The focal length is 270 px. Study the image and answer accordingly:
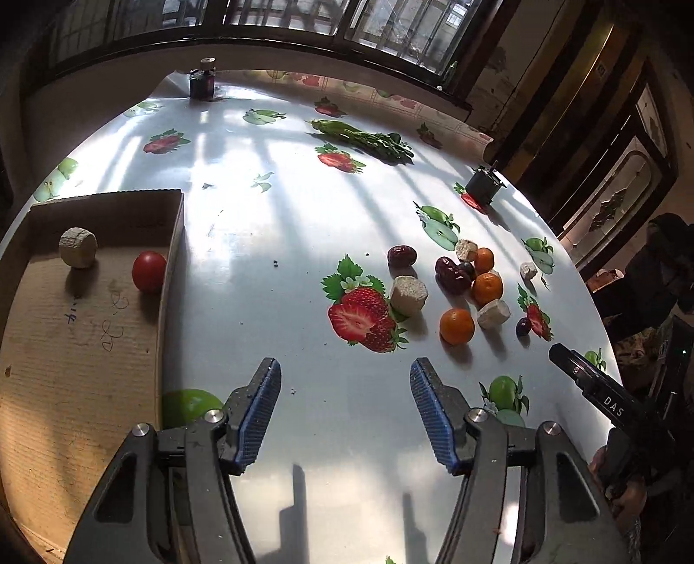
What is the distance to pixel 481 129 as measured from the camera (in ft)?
3.83

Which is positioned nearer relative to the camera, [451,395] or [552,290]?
[451,395]

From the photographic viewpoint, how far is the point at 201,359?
0.500 feet

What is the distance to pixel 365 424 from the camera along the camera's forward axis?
163 mm

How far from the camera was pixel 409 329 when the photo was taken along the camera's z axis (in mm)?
220

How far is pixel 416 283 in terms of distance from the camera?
225 millimetres

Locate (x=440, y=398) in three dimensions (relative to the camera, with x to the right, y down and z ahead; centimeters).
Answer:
(3.3, 3.7, 8.3)

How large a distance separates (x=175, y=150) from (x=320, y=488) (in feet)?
1.32

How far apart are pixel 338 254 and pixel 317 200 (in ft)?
0.26

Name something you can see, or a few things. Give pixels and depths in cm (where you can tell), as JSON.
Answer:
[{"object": "pale cork-like chunk", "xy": [78, 247]}, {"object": "red tomato", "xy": [148, 271], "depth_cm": 14.6}, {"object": "open cardboard box", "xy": [78, 347]}]

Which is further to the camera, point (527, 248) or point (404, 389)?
point (527, 248)

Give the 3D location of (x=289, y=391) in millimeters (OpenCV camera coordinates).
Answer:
(-37, 64, 161)

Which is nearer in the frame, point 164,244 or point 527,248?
point 164,244

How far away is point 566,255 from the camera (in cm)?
39.1

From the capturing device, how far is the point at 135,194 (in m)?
0.16

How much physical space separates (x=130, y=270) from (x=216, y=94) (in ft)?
1.68

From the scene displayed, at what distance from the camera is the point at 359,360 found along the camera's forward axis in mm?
190

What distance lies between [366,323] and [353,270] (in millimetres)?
53
